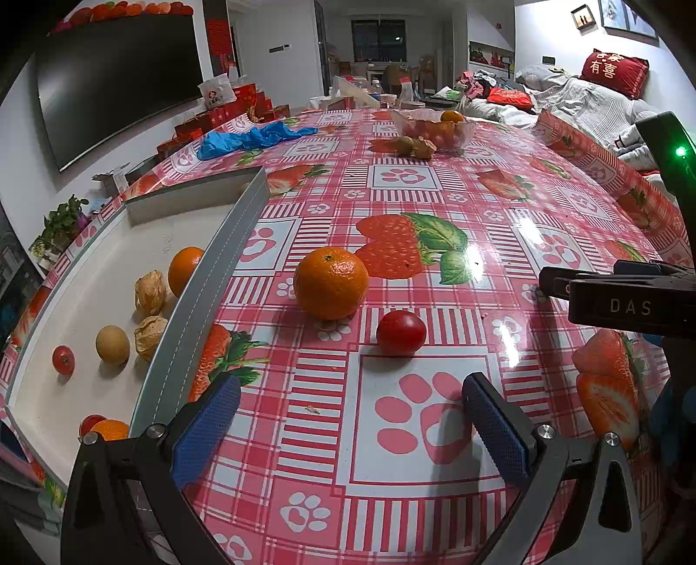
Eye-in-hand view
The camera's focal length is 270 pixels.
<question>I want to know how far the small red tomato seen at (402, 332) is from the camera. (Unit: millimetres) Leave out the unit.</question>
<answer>119</answer>
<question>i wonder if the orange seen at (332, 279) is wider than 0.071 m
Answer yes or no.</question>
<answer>no</answer>
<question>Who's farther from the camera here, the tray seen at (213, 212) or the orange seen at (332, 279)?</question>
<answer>tray</answer>
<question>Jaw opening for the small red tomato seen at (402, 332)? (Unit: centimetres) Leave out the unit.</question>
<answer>2.3</answer>
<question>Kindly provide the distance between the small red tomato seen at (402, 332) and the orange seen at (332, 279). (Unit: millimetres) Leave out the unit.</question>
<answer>41</answer>
